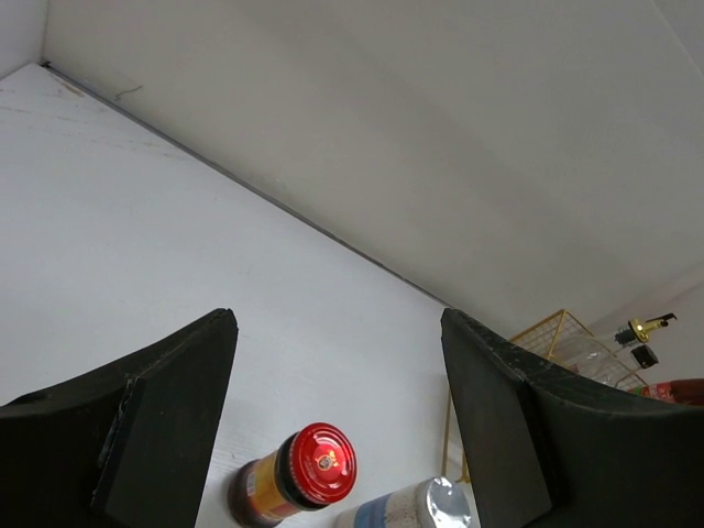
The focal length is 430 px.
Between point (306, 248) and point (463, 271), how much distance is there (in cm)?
34.4

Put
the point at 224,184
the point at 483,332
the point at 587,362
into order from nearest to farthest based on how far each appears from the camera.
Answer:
the point at 483,332 → the point at 587,362 → the point at 224,184

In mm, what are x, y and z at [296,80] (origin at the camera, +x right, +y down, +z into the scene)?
(-83, -269, 610)

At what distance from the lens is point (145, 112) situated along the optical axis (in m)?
0.640

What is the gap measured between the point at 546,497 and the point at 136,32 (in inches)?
27.01

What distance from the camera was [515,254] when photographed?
0.848m

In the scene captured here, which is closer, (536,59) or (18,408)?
(18,408)

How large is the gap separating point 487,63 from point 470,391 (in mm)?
594

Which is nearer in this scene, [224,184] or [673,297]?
[224,184]

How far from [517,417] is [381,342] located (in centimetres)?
62.9

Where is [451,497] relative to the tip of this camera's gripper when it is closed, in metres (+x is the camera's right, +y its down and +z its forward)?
(0.098, 0.202, 0.259)

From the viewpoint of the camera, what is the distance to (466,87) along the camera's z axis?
0.616 meters

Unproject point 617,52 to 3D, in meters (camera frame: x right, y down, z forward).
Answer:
(0.358, -0.297, 0.580)

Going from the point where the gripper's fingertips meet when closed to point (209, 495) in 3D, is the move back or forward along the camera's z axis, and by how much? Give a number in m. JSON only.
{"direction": "forward", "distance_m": 0.266}

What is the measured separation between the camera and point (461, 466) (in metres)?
0.660

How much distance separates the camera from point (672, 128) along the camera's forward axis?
0.659 m

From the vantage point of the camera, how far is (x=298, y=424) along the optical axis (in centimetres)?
52.3

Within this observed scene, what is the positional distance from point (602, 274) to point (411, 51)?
617 millimetres

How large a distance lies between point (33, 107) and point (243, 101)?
262 millimetres

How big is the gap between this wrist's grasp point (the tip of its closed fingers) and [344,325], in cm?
53.1

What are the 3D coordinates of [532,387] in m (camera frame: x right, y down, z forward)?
(0.033, 0.022, 0.080)

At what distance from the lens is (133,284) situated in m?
0.488

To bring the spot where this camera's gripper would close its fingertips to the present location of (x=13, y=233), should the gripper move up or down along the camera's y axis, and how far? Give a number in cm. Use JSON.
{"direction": "up", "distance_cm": 5.4}

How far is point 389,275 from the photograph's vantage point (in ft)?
2.740

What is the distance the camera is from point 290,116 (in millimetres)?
646

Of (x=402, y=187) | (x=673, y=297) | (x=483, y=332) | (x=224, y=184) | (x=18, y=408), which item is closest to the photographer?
(x=18, y=408)

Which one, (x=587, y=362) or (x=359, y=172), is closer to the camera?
(x=587, y=362)
